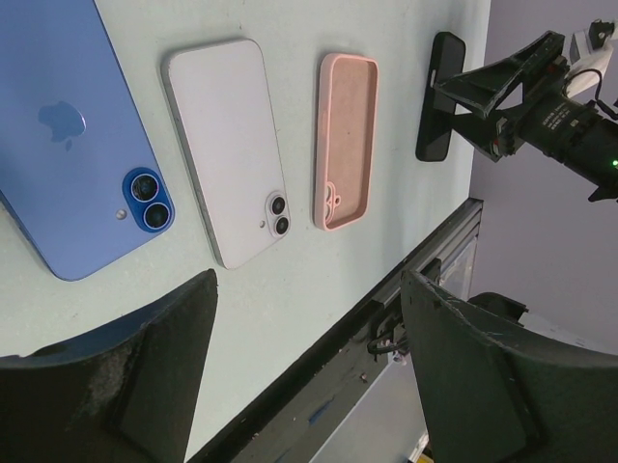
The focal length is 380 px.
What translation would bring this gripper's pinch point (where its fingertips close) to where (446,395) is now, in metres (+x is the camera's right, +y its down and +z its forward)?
(0.037, 0.025, -0.051)

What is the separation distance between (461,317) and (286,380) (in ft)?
1.044

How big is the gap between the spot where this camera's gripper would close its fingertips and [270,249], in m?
0.163

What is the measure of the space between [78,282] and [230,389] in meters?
0.166

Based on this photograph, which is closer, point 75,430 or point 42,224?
point 75,430

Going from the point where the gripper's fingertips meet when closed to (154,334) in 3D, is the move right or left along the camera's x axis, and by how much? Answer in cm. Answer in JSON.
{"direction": "left", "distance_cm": 3.7}

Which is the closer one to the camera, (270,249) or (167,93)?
(167,93)

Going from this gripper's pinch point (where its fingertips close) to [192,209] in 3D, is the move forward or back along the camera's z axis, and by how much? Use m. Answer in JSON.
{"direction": "forward", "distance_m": 0.092}

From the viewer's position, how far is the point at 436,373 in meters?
0.106

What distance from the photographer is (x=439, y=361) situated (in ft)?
0.339

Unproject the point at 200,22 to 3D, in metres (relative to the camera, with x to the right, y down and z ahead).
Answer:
(-0.064, -0.121, 0.213)

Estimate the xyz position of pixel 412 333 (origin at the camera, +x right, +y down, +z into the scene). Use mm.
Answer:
(35, 34, 131)

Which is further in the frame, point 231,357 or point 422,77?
point 422,77

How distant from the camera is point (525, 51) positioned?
384 millimetres

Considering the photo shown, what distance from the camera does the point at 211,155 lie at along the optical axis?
0.235 meters

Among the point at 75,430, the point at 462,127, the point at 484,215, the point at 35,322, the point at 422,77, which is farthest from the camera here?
the point at 484,215

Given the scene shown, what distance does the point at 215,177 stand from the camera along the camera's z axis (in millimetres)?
241

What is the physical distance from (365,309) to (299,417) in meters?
0.149

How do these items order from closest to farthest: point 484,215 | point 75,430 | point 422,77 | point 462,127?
point 75,430 < point 422,77 < point 462,127 < point 484,215

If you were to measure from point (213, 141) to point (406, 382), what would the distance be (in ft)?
1.911

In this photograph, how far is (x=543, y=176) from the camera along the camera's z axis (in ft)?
2.185

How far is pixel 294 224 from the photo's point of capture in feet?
1.059

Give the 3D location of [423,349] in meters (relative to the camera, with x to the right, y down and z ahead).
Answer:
(0.035, 0.036, 0.119)

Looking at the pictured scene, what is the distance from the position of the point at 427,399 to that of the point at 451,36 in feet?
1.506

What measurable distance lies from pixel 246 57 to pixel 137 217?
0.395 feet

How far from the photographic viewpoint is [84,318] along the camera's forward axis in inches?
8.03

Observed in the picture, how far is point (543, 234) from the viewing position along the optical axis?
0.713 meters
